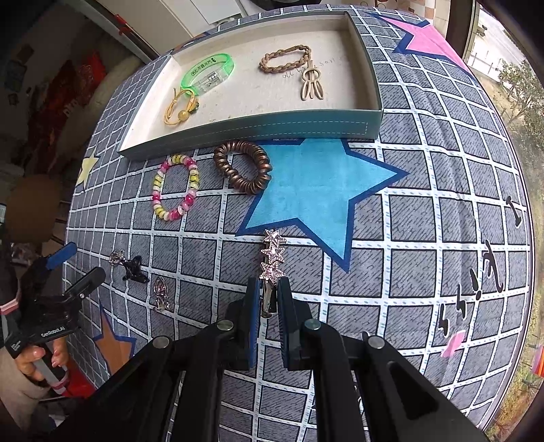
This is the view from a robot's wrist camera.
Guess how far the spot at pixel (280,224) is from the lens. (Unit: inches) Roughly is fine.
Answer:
The camera is 6 in from the spot at pixel (280,224).
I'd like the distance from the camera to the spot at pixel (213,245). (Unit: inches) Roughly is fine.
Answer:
Depth: 7 in.
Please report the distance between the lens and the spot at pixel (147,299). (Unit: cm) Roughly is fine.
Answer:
Maybe 19 cm.
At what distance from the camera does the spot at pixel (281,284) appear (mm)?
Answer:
The depth is 106 mm.
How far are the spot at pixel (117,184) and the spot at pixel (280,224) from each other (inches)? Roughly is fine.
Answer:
That's roughly 10 in.
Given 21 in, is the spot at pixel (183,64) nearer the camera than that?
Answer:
yes
